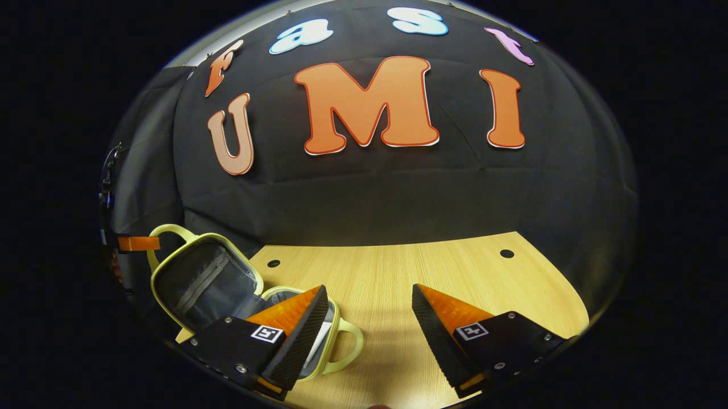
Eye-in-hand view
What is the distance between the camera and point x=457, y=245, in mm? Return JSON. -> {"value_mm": 608}
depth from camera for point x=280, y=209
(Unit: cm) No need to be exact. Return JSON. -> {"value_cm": 60}
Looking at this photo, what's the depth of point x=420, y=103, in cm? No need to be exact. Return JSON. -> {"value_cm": 38}
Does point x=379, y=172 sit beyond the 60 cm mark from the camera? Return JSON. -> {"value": false}
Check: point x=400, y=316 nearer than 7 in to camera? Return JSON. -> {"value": false}
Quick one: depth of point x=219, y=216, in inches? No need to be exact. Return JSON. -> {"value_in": 25}
